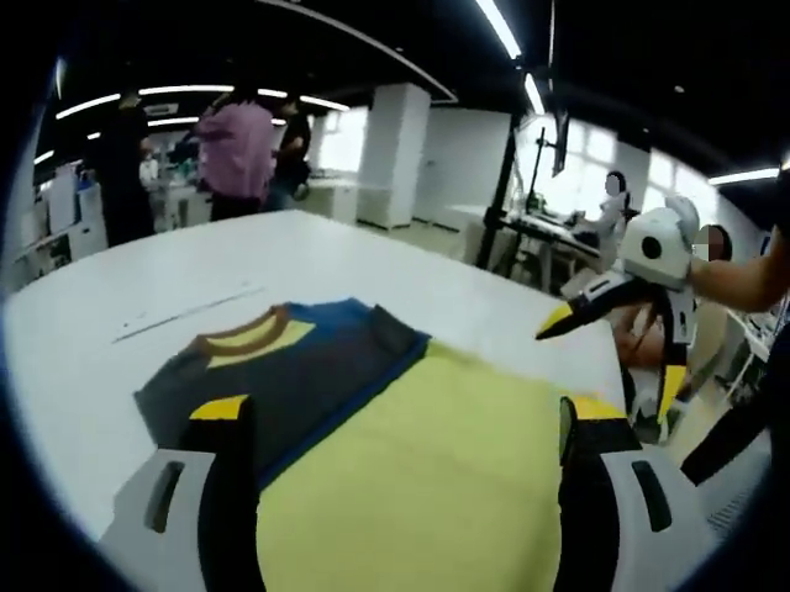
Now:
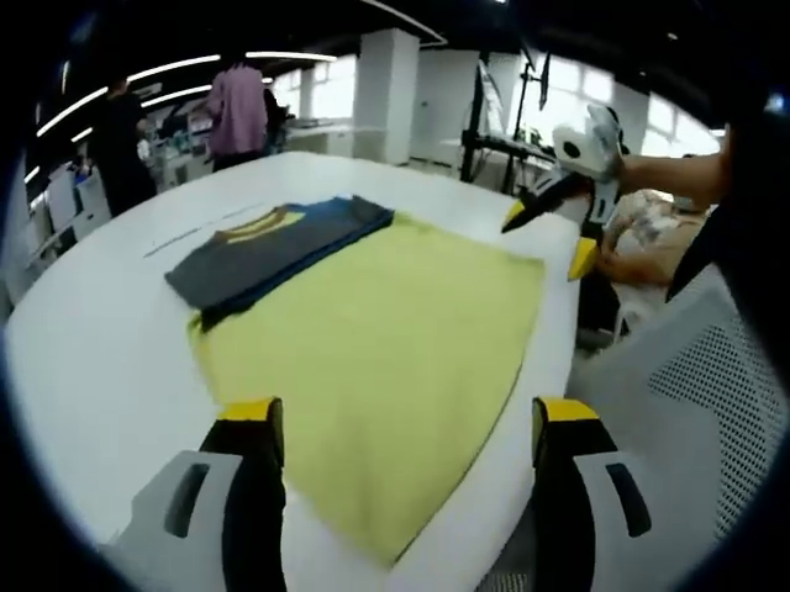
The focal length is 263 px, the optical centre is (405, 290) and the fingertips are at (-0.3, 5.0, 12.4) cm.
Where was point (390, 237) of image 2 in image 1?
[423, 378]
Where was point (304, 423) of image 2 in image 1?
out of view
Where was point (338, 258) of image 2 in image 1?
[362, 421]
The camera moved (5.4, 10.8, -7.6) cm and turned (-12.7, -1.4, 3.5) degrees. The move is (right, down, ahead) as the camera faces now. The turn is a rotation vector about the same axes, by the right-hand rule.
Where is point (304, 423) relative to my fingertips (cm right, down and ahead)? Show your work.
Same point in image 1: out of view, so can't triangulate
Estimated depth ≈ 14.4 cm
Right of the camera ≈ -6.5 cm
Down from the camera ≈ 8.6 cm
From the fingertips = (right, down, depth) - fingertips = (-6.5, 8.6, 14.4) - (-0.3, 5.0, 12.4) = (-6.2, 3.6, 2.0) cm
Between the fingers? no
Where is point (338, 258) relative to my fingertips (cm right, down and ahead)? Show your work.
Same point in image 1: (362, 421)
Lens distortion: too large to triangulate
Estimated depth ≈ 30.2 cm
Right of the camera ≈ -7.9 cm
Down from the camera ≈ -3.7 cm
From the fingertips = (right, down, depth) - fingertips = (-7.9, -3.7, 30.2) - (-0.3, 5.0, 12.4) = (-7.6, -8.7, 17.8) cm
Between the fingers? no
